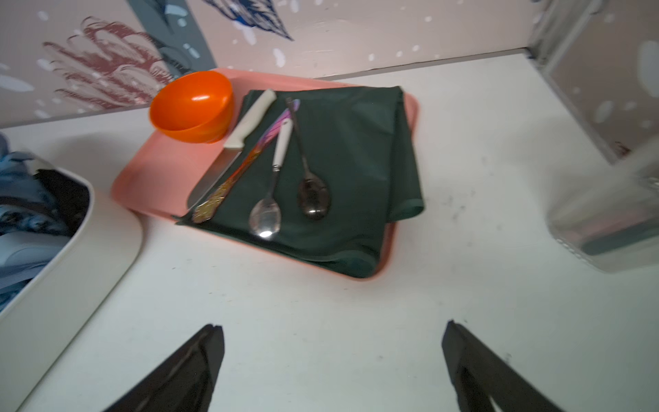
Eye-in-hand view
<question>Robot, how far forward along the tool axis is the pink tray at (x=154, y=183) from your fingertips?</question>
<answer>Approx. 23.5 cm</answer>
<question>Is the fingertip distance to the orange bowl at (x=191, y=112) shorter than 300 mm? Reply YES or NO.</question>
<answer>NO</answer>
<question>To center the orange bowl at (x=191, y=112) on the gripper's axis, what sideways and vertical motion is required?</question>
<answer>Left: 20.7 cm / up: 4.8 cm</answer>
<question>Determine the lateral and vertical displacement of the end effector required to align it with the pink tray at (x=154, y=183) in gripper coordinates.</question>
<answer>Left: 24.8 cm / down: 3.3 cm</answer>
